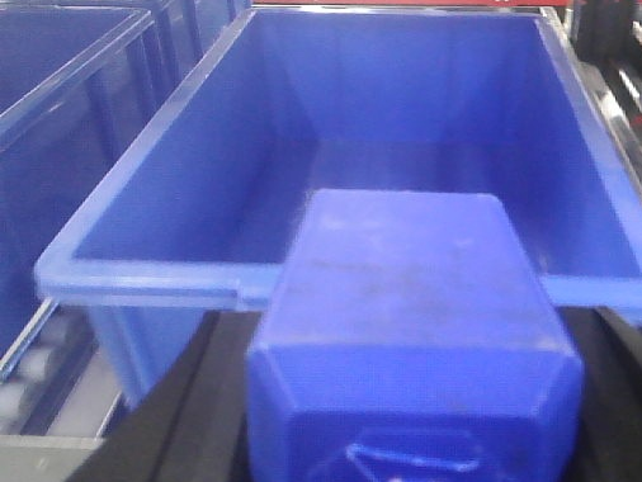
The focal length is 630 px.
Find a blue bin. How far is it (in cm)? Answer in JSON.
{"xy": [415, 367], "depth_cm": 7.2}
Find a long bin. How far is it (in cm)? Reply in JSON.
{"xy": [306, 100], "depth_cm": 78.6}
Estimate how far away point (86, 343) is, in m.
0.526
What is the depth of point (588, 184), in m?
0.467
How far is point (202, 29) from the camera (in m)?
0.854
